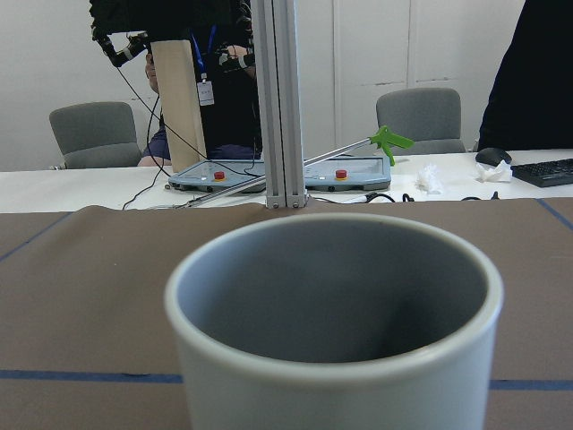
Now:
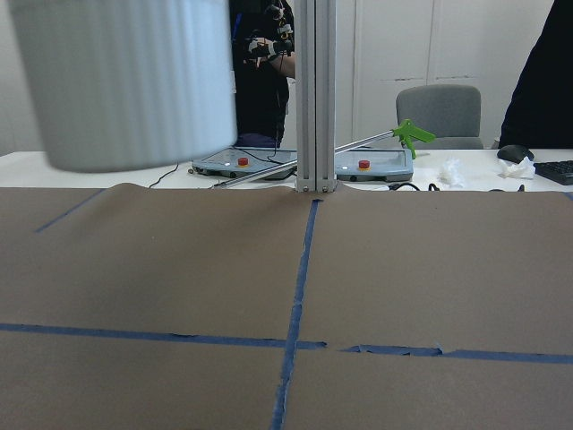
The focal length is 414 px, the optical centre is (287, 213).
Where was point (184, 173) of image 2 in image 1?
[161, 189]
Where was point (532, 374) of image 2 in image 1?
[494, 403]
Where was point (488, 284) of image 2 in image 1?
hidden
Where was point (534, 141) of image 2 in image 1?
[512, 143]
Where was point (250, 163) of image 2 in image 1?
[226, 177]
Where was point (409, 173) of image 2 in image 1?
[387, 181]
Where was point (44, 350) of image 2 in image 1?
out of view
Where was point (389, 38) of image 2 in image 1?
[367, 44]
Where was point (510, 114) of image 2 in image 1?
[488, 116]
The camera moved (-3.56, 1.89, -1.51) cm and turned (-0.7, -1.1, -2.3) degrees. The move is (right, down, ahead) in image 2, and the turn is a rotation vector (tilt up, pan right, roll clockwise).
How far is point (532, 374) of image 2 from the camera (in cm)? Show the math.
Same point in image 1: (494, 403)
Lens distortion: small
Corrected for the turn = (494, 403) rotated by (0.7, 1.1, 2.3) degrees = (495, 407)
Disparity in x = 495 − 532 = -37 px
Pixels from centre = 495 − 287 = 208 px
Depth = (focal length × move right − pixels from centre × move ahead) ÷ disparity = (414 × (-3.56) − 208 × (-1.51)) ÷ (-37) = (-1473.84 − (-314.08)) ÷ (-37) = -1159.76 ÷ (-37) = 31.3 cm
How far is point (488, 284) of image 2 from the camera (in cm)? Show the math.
Same point in image 1: hidden, so can't triangulate
Depth ≈ 43.5 cm
